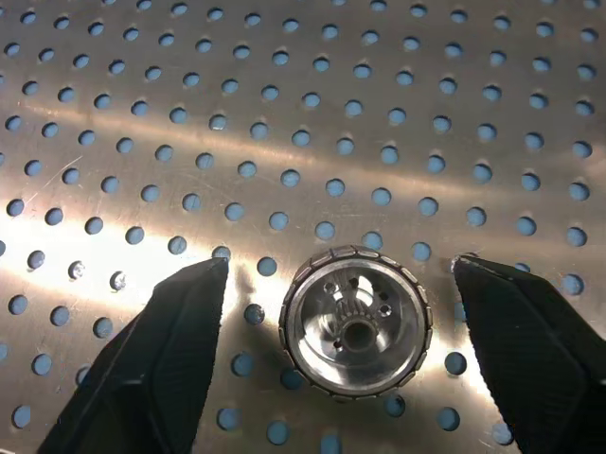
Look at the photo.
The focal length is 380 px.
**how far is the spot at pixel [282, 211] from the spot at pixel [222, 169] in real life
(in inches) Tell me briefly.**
It comes to 1.1 in.

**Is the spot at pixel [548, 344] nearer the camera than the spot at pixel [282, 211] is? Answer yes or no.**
yes

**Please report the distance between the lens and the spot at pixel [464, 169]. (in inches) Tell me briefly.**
Roughly 5.3 in from the viewpoint.

